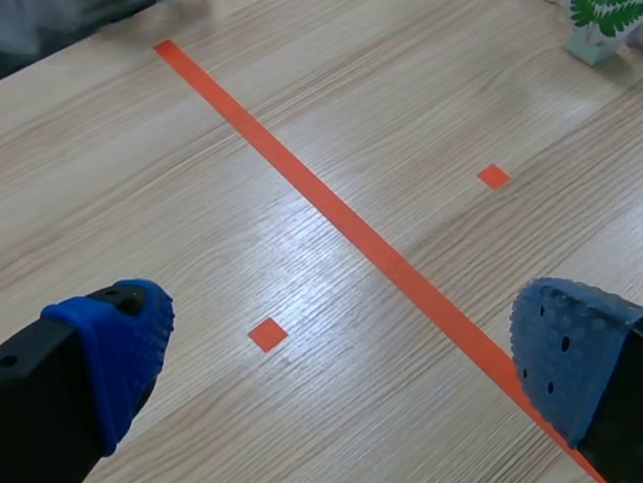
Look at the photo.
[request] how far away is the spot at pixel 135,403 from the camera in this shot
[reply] Approximately 4.3 inches
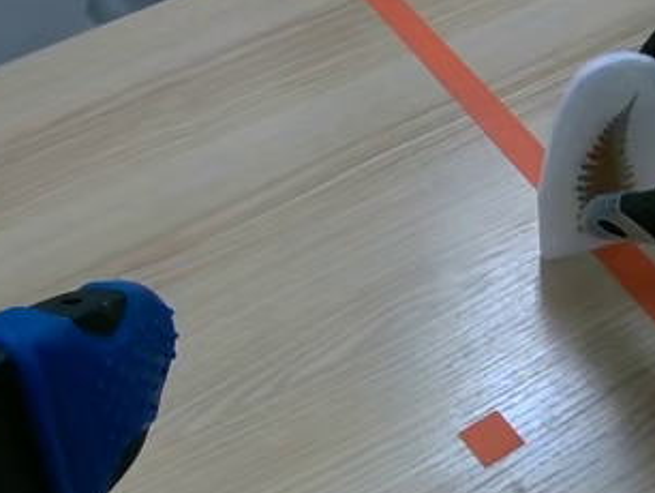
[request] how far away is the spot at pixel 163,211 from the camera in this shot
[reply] Approximately 18.2 inches
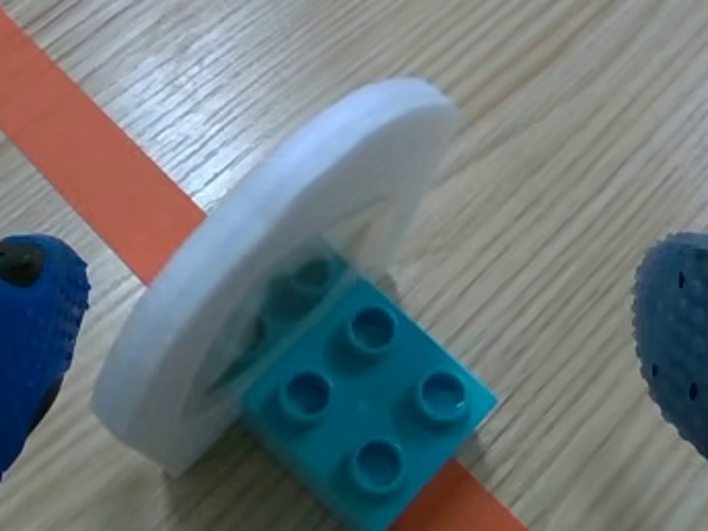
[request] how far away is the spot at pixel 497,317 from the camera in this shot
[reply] Approximately 6.6 inches
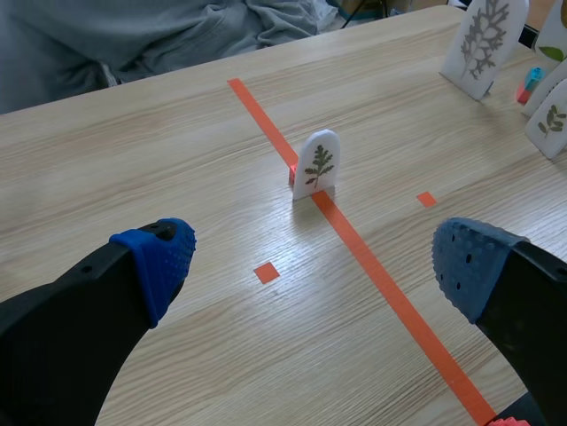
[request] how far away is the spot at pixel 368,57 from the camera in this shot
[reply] Approximately 23.7 inches
